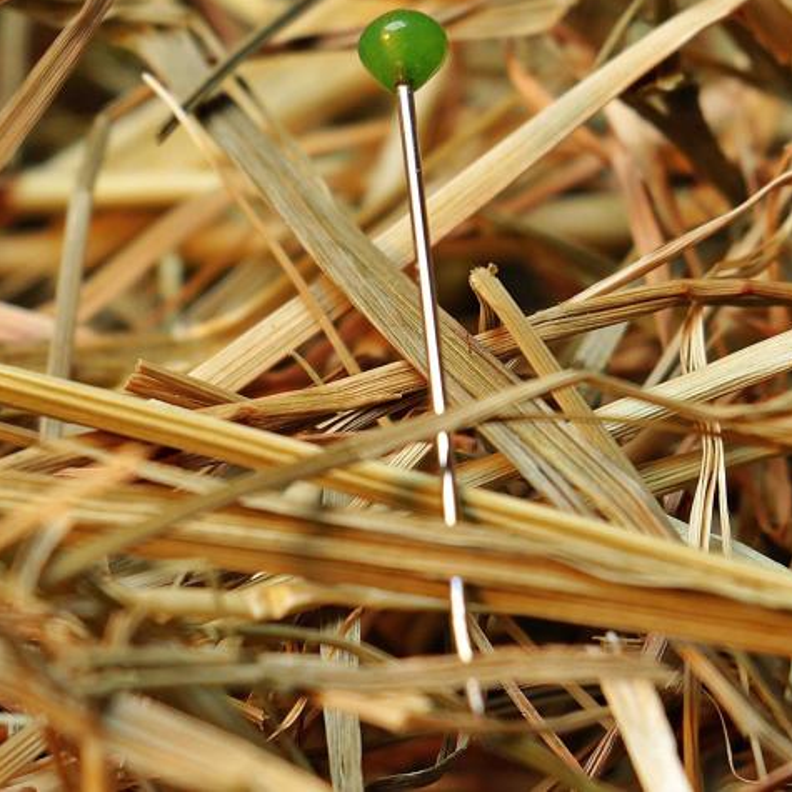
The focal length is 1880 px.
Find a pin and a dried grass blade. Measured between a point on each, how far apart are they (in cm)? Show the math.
Pin: pixel (409, 70), depth: about 9.0 cm
Dried grass blade: pixel (504, 167), depth: about 9.5 cm
Offset in the image plane: about 0.6 cm
Depth offset = 9.5 - 9.0 = 0.5 cm
Distance = sqrt(offset in the image plane^2 + depth offset^2) = sqrt(0.6^2 + 0.5^2) = 0.8 cm
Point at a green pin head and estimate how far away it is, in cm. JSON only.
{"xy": [402, 49], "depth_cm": 8.9}
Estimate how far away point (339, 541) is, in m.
0.077
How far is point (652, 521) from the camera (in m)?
0.081
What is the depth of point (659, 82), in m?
0.098
